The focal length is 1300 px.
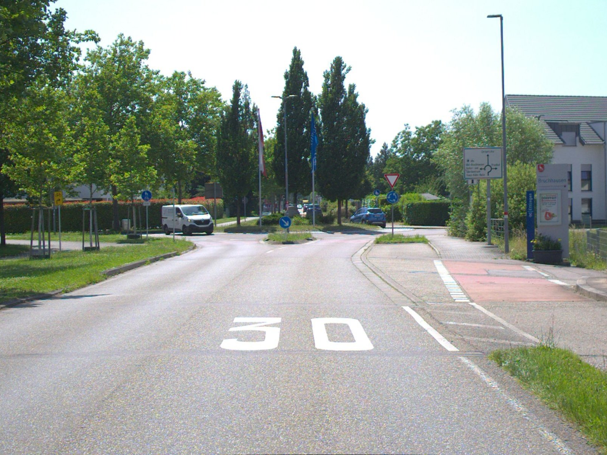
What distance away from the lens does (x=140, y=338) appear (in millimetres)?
14915

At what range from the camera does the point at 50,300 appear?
878 inches

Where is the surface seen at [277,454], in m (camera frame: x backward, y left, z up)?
(-7.86, 0.16, -1.36)

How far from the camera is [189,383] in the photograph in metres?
10.9

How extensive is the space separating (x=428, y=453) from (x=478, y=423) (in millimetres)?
1039

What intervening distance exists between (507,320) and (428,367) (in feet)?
17.3

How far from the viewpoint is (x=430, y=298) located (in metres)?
21.5

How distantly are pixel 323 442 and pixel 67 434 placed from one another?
1.68 meters

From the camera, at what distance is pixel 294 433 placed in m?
8.59

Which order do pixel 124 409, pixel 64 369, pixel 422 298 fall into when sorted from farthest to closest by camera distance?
pixel 422 298 > pixel 64 369 > pixel 124 409

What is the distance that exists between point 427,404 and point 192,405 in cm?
179

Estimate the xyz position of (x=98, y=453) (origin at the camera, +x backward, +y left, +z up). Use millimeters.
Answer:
(-7936, 1250, -1370)

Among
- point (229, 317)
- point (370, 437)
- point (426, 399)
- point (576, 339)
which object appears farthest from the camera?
point (229, 317)

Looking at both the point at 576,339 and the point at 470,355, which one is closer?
the point at 470,355

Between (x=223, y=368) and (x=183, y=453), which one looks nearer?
(x=183, y=453)

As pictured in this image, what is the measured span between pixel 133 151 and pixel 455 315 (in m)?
60.6

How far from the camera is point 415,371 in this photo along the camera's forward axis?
1188cm

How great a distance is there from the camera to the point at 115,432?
863 cm

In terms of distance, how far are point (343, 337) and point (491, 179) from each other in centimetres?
4425

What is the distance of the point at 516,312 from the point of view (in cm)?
1859

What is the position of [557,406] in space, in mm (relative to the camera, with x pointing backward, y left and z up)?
(-9633, -1888, -1319)

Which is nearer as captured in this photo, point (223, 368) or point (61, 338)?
point (223, 368)

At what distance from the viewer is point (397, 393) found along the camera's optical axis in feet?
34.2
